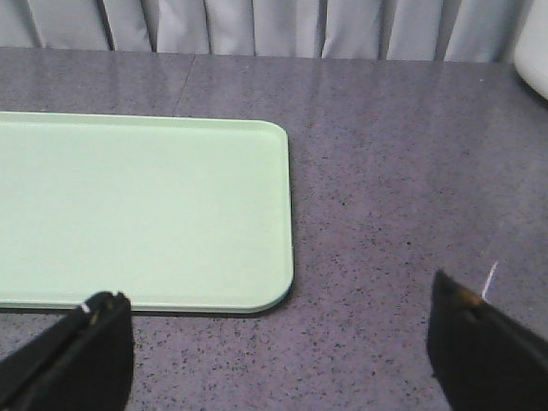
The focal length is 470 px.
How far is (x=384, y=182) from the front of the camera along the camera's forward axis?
465mm

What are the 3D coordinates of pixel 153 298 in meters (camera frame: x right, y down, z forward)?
(-0.086, 0.067, 0.337)

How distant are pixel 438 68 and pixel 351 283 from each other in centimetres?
46.8

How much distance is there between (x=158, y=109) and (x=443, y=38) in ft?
1.445

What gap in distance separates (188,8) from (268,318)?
51.2cm

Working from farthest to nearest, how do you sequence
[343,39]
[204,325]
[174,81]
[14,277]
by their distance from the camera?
[343,39], [174,81], [14,277], [204,325]

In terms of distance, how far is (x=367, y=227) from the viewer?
1.350 feet

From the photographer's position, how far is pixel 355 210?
0.430 m

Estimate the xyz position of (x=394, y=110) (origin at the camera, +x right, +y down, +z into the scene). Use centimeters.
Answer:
(15.0, -12.0, 58.9)

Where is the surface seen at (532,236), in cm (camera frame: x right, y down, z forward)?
(22.2, 2.6, 41.2)

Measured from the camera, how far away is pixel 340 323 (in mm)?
331

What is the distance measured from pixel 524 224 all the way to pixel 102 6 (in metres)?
0.621

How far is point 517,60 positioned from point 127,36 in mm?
556

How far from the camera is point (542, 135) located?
55.0 cm

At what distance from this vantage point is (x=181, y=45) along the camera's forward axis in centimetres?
70.6

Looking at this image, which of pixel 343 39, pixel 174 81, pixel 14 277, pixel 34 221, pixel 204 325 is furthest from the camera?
pixel 343 39

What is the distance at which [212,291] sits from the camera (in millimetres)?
345

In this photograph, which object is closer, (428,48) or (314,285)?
(314,285)

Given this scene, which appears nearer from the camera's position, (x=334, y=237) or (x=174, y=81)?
(x=334, y=237)

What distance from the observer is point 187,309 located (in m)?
0.326

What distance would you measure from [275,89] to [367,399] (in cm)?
43.6

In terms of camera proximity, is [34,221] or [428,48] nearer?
[34,221]

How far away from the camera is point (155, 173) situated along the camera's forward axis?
0.457 metres
